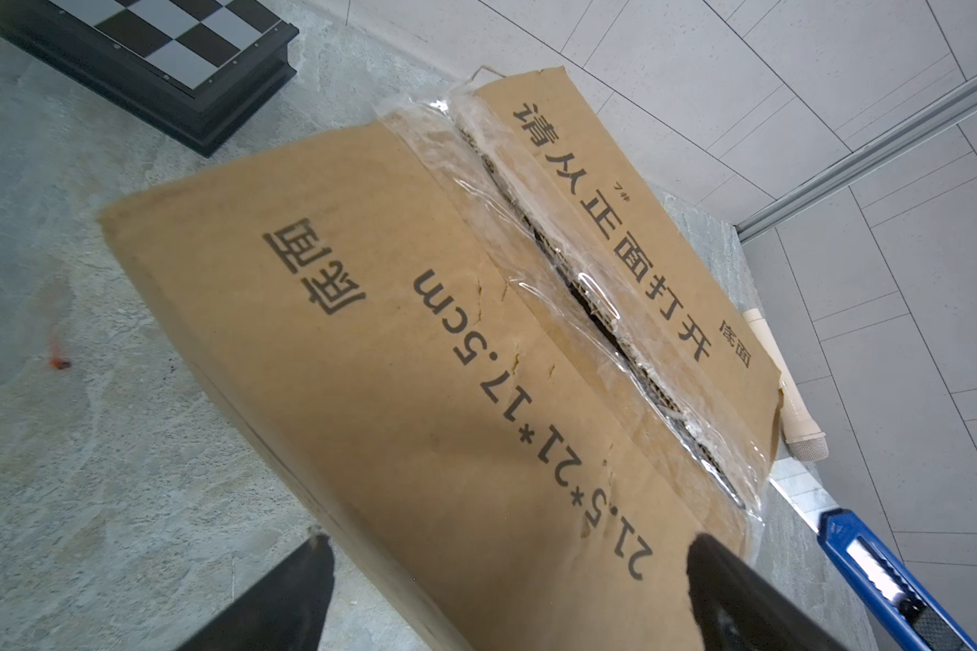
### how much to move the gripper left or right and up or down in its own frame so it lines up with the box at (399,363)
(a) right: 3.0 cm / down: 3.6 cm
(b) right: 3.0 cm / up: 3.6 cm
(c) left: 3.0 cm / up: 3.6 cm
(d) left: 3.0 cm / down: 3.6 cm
(c)

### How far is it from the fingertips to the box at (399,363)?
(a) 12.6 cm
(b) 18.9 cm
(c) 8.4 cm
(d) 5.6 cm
(d)

